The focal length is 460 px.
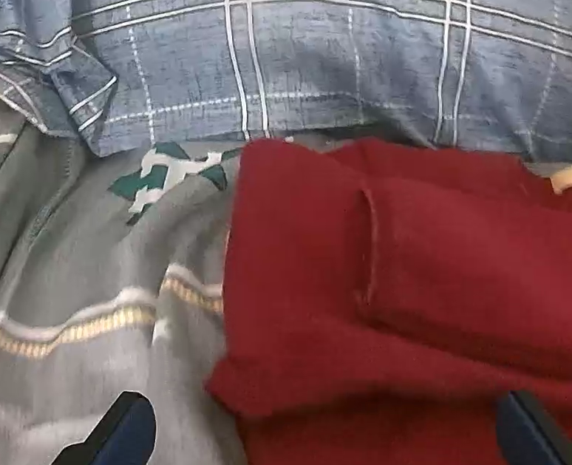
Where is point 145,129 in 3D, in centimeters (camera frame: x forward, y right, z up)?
(31.4, -10.2, 7.5)

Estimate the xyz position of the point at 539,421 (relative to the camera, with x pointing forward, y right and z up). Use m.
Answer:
(0.083, 0.056, -0.041)

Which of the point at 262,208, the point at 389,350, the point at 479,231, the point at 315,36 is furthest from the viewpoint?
the point at 315,36

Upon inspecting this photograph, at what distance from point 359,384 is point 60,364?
12.8cm

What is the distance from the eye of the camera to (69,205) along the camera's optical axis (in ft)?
0.870

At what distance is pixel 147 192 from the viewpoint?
27.2 centimetres

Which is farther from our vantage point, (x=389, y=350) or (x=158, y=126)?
(x=158, y=126)

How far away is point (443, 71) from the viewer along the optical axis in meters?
0.284

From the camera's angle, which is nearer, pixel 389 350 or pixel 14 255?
pixel 389 350

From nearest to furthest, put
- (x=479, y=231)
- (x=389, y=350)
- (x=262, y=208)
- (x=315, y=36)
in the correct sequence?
(x=389, y=350) → (x=479, y=231) → (x=262, y=208) → (x=315, y=36)

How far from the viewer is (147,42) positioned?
0.288 meters

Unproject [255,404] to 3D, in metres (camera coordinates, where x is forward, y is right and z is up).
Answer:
(0.148, -0.011, -0.058)

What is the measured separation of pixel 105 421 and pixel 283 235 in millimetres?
121

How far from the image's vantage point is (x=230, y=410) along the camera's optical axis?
0.502ft

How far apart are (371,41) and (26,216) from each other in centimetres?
23.8

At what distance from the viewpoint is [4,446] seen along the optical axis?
14.3 cm

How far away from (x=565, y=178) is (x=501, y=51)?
0.322 ft

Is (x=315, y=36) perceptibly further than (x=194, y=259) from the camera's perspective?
Yes

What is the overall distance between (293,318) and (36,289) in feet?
0.447

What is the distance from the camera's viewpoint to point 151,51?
0.291m

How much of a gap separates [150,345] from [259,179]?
0.092 metres

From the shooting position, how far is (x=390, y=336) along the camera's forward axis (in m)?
0.152

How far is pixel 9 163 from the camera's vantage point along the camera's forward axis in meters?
0.231
